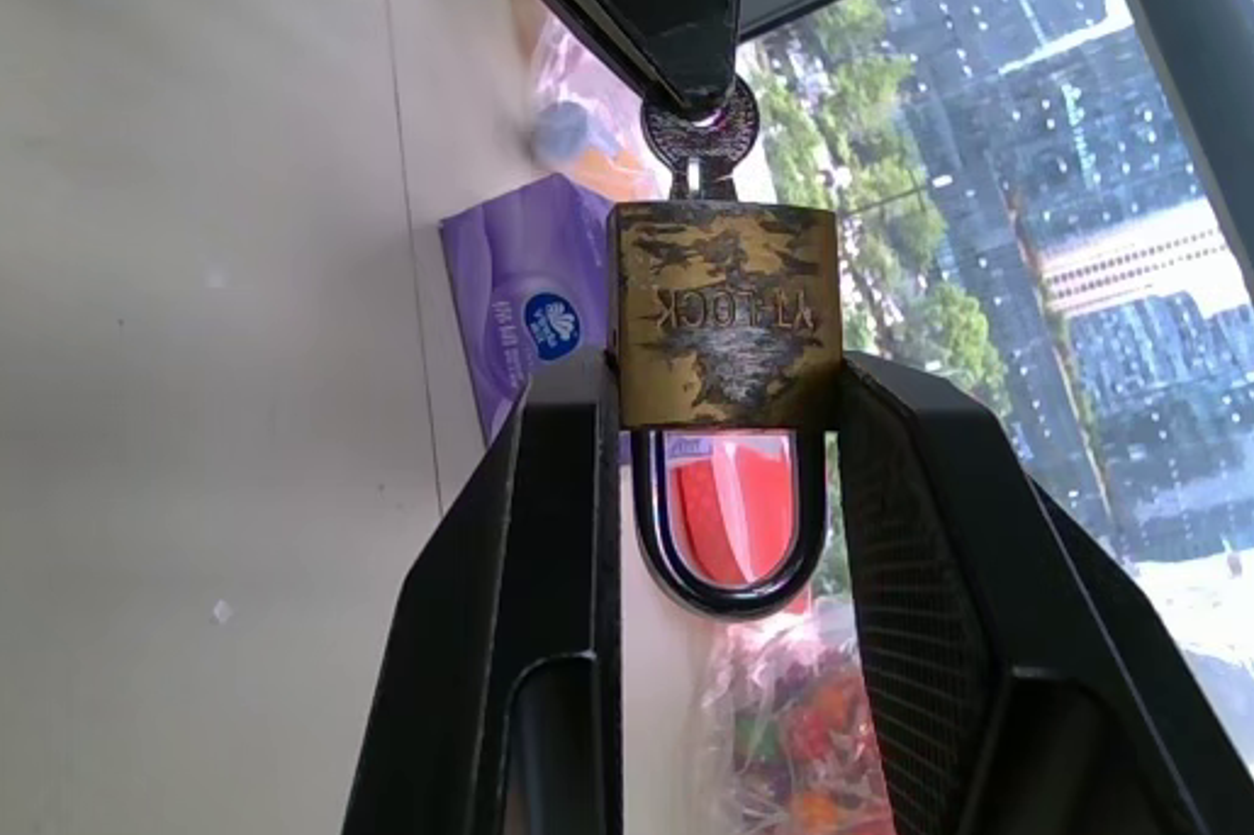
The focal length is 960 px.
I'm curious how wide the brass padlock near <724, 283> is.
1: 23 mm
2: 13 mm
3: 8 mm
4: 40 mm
1
